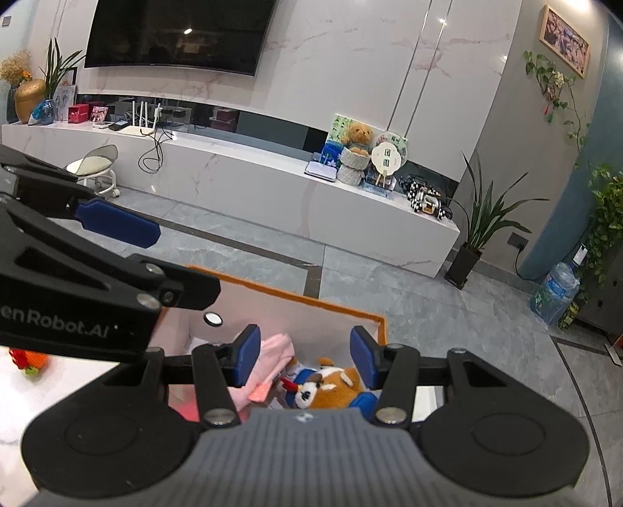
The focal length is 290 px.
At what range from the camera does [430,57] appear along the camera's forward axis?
1.098 m

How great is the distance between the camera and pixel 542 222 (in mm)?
1465

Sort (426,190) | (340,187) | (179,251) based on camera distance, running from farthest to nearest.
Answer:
(426,190) > (340,187) > (179,251)

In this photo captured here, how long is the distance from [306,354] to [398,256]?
1.204 m

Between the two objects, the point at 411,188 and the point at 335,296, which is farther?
the point at 411,188

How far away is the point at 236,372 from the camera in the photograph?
0.311ft

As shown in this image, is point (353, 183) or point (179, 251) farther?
point (353, 183)

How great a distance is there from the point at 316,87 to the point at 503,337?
5.173 ft

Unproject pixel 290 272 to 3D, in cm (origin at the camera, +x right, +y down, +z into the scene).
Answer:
(-6.8, 3.7, 119.8)

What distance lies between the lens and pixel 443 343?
42.62 inches

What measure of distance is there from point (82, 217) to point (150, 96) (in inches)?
69.51

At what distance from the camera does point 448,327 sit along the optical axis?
117.3 cm

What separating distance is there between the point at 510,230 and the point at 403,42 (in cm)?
129.6

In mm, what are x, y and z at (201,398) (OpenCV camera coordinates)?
(-26, 33, 63)

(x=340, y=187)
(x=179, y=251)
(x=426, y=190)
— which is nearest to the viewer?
(x=179, y=251)

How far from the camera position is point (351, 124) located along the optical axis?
132.9 cm

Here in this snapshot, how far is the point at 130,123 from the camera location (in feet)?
4.443

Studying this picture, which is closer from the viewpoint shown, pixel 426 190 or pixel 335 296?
pixel 335 296

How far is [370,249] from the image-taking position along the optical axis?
4.720 feet

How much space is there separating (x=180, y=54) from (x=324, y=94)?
2.607 ft

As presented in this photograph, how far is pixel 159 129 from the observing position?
4.508ft

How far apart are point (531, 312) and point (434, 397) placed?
1.755 m

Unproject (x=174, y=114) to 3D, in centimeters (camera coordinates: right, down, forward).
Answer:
(-74.7, -83.8, 137.8)
